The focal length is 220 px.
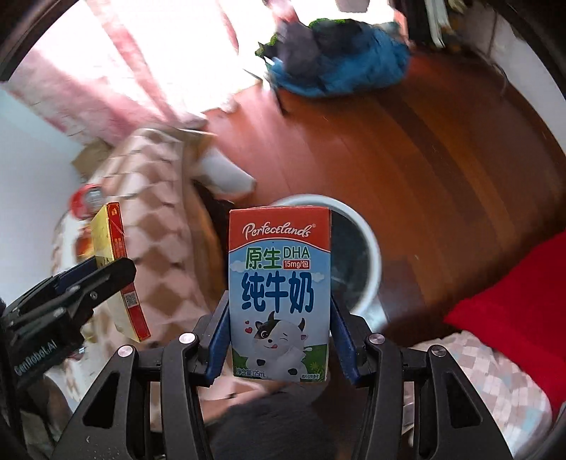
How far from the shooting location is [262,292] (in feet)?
0.344

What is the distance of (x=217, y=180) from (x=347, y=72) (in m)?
0.619

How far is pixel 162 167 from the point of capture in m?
0.385

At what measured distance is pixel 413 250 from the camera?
21.82 inches

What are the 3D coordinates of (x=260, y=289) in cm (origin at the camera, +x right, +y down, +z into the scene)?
(-1.0, 2.3, 10.5)

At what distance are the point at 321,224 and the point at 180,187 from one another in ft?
1.373

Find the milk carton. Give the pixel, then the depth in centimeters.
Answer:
(279,294), 10.3 centimeters

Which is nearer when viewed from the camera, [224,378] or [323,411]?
[224,378]

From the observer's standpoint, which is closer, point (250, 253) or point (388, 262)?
point (250, 253)

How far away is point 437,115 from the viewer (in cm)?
61.8

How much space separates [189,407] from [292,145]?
82.2 cm

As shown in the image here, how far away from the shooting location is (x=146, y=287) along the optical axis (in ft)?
0.833

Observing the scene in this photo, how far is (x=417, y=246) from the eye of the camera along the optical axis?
1.812ft

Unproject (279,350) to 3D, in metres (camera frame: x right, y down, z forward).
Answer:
(-0.001, 0.055, 0.100)

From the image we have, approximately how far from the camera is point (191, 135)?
1.588 feet

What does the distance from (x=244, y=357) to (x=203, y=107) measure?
1.136 meters

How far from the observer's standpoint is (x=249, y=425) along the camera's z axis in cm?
18.4

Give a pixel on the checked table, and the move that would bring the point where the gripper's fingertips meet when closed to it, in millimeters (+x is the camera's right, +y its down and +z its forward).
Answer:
(152, 226), offset (-207, -59, 180)
